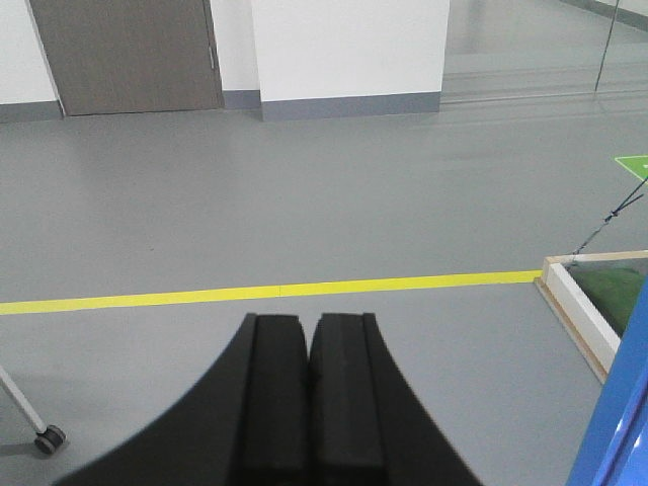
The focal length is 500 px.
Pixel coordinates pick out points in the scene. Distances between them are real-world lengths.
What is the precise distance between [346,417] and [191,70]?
9.562ft

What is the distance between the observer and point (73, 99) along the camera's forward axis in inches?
112.56

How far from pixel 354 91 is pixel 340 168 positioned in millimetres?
640

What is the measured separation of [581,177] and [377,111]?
107.7cm

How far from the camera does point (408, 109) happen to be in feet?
8.826

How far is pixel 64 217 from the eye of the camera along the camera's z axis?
6.423ft

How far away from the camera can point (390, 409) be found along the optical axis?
9.1 centimetres

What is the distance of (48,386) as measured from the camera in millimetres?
1249

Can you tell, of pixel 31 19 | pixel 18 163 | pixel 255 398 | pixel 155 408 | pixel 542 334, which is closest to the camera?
pixel 255 398

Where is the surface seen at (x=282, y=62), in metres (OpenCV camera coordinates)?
(-0.147, -0.806, 2.543)

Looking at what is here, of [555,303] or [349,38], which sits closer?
[555,303]

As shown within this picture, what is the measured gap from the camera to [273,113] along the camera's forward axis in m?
2.680

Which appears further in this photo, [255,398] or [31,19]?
[31,19]

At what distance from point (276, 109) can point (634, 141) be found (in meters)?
1.706

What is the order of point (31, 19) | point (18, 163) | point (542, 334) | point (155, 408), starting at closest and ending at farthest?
point (155, 408), point (542, 334), point (18, 163), point (31, 19)

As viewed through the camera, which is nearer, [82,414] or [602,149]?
[82,414]

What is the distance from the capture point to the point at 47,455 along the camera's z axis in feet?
3.568

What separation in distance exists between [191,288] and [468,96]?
6.496 ft

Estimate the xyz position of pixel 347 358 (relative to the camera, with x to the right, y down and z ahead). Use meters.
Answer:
(0.007, 0.028, 0.103)

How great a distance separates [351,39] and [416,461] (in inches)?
102.34

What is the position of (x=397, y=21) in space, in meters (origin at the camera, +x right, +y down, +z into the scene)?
(0.418, -0.975, 2.458)

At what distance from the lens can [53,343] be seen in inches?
54.14

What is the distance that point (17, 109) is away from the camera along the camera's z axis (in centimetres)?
287.2
